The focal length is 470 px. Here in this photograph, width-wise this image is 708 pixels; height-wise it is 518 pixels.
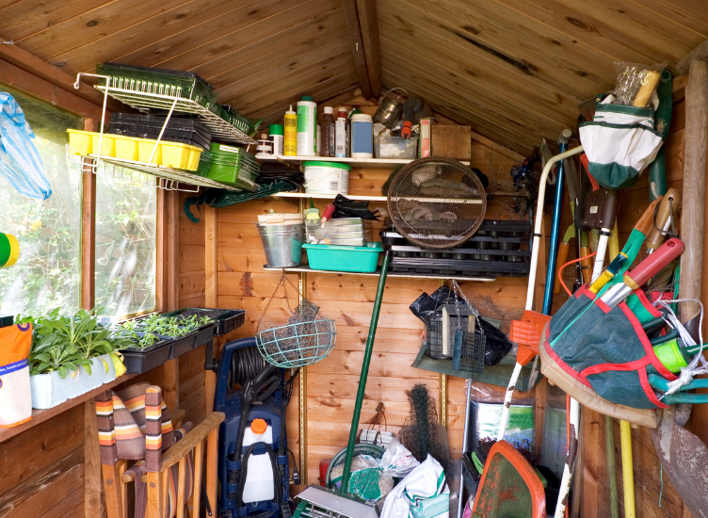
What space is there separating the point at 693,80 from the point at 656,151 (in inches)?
7.9

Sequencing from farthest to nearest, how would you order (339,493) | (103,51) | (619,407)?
1. (339,493)
2. (103,51)
3. (619,407)

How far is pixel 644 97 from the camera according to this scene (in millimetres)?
1271

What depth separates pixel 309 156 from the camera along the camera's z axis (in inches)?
93.7

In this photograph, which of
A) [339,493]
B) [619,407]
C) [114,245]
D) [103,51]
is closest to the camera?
[619,407]

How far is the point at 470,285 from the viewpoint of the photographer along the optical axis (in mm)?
2666

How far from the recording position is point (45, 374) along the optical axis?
121 cm

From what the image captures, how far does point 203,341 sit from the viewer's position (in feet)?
6.44

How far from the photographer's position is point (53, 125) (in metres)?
1.55

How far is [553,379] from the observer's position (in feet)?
4.23

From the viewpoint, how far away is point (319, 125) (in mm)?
2547

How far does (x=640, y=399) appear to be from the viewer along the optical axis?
1.15 meters

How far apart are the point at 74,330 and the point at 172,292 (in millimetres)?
997

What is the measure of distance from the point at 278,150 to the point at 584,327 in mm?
1716

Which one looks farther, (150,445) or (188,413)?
(188,413)

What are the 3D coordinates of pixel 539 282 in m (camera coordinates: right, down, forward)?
(1.02, 0.13, 2.57)

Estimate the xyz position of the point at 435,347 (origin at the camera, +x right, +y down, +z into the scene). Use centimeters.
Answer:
(41, 45, 237)

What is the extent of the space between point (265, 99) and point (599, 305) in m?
1.83

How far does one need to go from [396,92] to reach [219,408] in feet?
6.38

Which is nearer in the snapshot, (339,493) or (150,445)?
(150,445)

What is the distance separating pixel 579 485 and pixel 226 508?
1.67 metres

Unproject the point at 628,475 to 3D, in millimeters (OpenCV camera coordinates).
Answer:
(901, 709, 1535)

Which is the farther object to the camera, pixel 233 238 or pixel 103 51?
pixel 233 238
